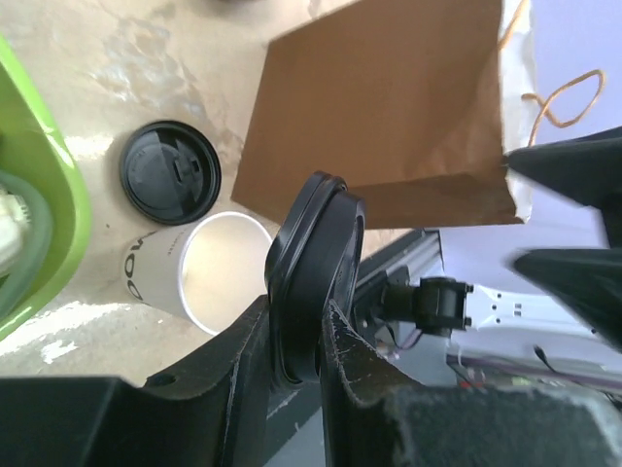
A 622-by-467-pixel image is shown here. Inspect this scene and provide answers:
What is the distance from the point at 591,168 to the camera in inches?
8.75

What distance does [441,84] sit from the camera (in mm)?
283

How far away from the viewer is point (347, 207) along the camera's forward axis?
5.58 inches

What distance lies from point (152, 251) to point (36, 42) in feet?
0.561

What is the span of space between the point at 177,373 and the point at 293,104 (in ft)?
1.175

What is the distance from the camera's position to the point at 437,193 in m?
0.294

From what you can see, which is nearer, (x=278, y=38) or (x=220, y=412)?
(x=220, y=412)

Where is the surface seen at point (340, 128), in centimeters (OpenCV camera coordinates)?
(2.1, -9.7, 34.0)

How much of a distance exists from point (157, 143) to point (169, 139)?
0.012 meters

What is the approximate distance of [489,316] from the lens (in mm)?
522

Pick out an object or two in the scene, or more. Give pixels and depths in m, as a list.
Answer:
- black lid (306, 264): 0.127 m

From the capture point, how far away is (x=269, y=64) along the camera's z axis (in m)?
0.440

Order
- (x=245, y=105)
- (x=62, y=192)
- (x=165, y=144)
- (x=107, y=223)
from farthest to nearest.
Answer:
(x=245, y=105), (x=165, y=144), (x=107, y=223), (x=62, y=192)

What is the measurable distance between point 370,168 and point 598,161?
0.150 metres

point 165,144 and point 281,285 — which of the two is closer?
point 281,285

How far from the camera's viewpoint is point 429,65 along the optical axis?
29.5cm

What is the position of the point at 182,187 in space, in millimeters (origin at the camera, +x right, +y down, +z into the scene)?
(-125, -46, 351)

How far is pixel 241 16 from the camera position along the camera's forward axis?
0.422 meters
